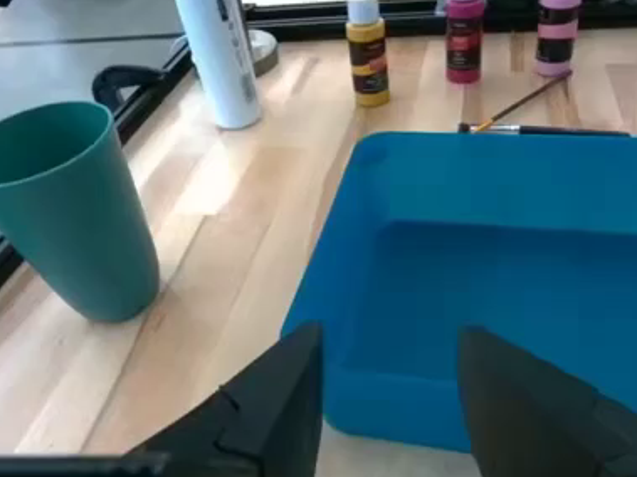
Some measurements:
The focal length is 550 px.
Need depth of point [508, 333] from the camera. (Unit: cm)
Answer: Approximately 30.3 centimeters
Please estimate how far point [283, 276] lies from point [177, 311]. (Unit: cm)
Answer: Approximately 7.3 centimeters
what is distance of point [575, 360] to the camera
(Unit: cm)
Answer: Approximately 28.4 centimeters
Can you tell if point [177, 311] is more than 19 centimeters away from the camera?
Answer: Yes
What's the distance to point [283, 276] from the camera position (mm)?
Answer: Approximately 369 millimeters
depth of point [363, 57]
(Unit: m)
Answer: Approximately 0.489 meters
